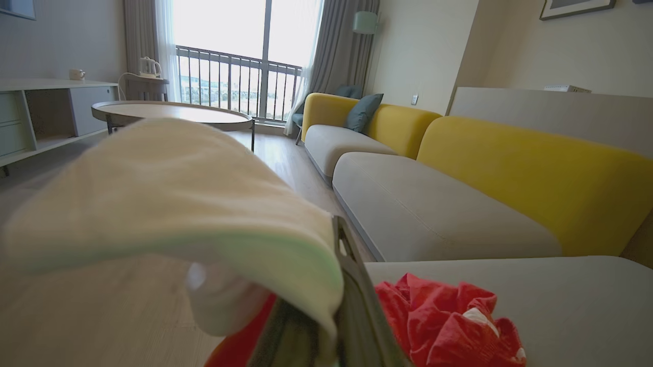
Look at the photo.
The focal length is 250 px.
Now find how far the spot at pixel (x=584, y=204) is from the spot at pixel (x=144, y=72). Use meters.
Around 3.525 meters, point to point.
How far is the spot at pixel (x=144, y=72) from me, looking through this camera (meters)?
Maybe 2.602 meters.
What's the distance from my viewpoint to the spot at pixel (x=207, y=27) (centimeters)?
Somewhere near 310.0 centimeters.
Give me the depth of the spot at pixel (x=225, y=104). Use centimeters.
Looks like 346.4 centimeters.
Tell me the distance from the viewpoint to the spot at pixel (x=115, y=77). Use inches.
About 99.8 inches.
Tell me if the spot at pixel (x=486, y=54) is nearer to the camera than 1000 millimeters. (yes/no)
No.
